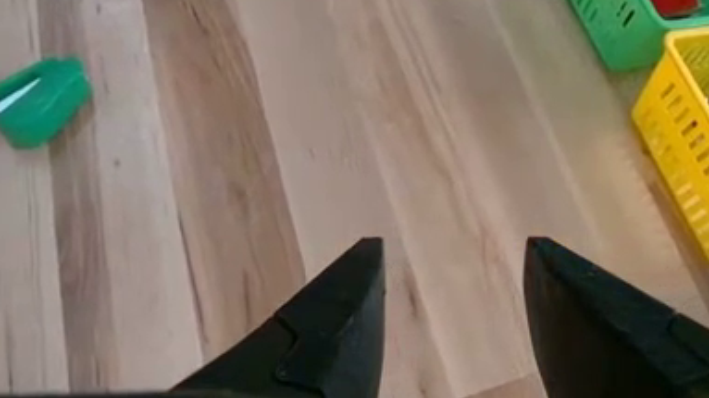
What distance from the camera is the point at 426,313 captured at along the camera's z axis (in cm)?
24.8

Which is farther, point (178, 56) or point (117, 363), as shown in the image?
point (178, 56)

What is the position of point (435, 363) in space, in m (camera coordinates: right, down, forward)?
(0.033, 0.065, 0.240)

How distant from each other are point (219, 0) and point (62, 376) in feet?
0.587

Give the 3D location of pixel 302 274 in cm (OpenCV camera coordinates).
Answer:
(-2.0, 3.0, 24.6)

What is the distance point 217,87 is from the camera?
0.274 m

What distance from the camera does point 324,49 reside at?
293mm

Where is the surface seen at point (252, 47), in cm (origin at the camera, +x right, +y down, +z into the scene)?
(-4.8, -7.3, 28.6)

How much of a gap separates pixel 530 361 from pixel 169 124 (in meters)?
0.182

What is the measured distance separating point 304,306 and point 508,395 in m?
0.186

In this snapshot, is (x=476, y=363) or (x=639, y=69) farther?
(x=639, y=69)

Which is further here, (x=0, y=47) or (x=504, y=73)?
(x=504, y=73)

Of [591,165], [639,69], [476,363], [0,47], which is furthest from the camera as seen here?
[639,69]

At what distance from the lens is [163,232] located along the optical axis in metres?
0.244

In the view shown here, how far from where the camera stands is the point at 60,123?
250 millimetres

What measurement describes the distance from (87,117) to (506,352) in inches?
7.87

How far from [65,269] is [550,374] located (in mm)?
197

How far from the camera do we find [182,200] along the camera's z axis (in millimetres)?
250

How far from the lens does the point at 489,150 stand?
28.6 cm

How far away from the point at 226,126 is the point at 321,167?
45 mm

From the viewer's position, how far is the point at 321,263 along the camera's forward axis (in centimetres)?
24.9

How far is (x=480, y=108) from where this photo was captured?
295 mm

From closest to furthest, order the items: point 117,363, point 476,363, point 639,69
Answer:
point 117,363 < point 476,363 < point 639,69
